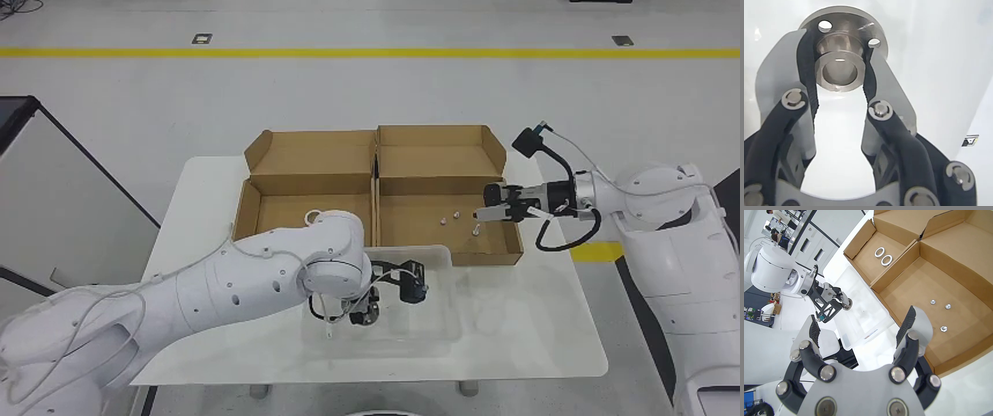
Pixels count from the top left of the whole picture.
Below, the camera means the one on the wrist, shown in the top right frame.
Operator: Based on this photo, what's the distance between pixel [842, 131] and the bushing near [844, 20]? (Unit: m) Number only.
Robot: 0.191
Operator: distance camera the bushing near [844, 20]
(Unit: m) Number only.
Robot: 0.118
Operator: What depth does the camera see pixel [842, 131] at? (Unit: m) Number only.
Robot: 0.291
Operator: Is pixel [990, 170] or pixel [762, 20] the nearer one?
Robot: pixel [762, 20]
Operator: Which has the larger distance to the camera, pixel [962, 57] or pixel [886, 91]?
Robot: pixel [962, 57]
